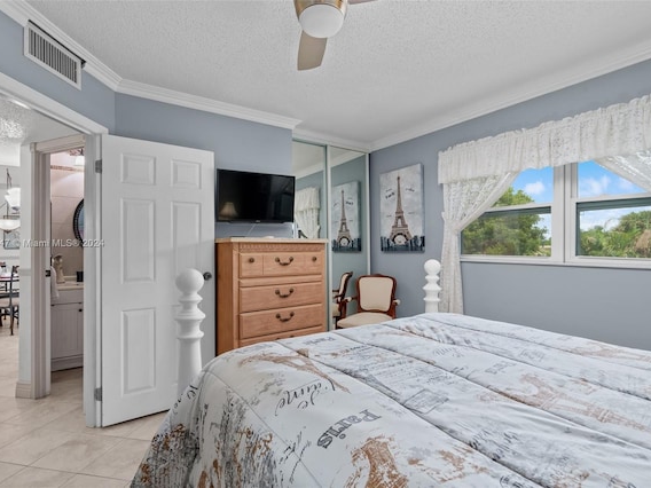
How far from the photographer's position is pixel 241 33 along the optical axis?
2.11 meters

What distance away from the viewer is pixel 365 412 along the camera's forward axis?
815mm

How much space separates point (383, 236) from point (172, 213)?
98.2 inches

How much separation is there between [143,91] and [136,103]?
0.37ft

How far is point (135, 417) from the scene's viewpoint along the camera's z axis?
2517mm

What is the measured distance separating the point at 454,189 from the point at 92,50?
3.10m

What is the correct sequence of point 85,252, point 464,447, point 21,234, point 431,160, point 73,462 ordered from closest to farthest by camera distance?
point 464,447 → point 73,462 → point 85,252 → point 21,234 → point 431,160

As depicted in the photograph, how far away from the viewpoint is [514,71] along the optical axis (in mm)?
2616

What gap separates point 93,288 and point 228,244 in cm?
95

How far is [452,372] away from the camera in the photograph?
1.09m

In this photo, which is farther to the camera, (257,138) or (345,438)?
(257,138)

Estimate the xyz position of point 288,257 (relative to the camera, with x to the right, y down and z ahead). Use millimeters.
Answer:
(-310, 109, 2917)

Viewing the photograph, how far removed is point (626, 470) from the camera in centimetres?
60

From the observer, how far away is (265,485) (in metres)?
0.78

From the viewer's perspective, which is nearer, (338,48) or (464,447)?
(464,447)

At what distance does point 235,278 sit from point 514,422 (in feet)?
7.14

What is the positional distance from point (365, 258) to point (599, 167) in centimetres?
256

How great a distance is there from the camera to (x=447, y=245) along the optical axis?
3.52 meters

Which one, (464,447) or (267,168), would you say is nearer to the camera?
(464,447)

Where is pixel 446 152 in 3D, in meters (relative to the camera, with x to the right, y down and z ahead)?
(1.21, -0.91, 3.52)

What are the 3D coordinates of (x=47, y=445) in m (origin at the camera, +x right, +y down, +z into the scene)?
(-1.74, 1.26, 2.19)

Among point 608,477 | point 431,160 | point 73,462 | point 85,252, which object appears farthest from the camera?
point 431,160

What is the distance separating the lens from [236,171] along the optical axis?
3.12 meters
